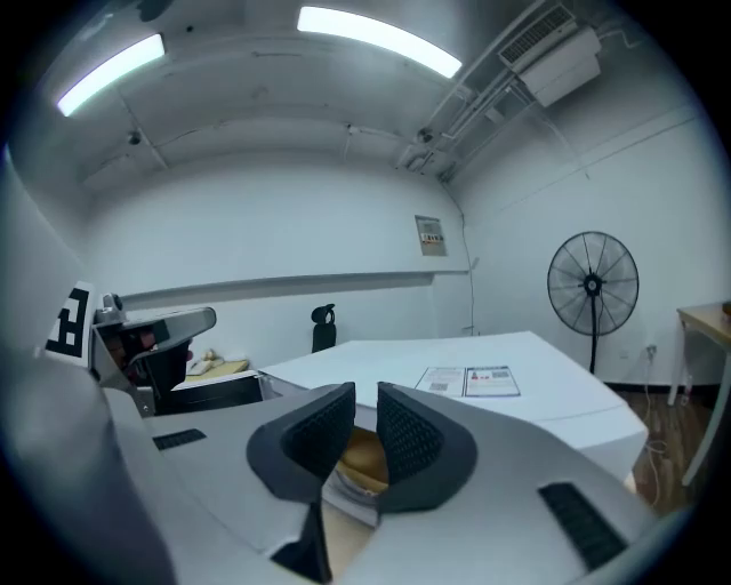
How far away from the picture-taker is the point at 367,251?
1846 mm

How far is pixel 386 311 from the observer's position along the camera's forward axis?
198.0 cm

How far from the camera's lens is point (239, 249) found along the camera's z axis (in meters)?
1.405

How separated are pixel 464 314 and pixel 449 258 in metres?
0.870

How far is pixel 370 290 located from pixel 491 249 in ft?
5.844

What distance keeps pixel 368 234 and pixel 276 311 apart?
1.268 meters

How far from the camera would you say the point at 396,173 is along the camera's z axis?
6.944 feet

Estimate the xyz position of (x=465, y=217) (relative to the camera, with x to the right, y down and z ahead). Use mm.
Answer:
(1575, -1198, 2348)

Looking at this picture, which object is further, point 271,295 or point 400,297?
point 400,297

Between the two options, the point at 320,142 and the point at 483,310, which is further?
the point at 483,310

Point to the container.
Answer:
[363, 457]

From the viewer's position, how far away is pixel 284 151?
63.68 inches

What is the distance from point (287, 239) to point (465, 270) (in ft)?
7.955

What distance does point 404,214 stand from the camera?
2.076 m

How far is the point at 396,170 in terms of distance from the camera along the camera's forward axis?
2.122 meters

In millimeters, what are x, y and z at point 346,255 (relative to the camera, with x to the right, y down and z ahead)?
(-195, -402, 1765)

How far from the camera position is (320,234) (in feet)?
5.535

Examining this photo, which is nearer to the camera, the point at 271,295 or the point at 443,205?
the point at 271,295
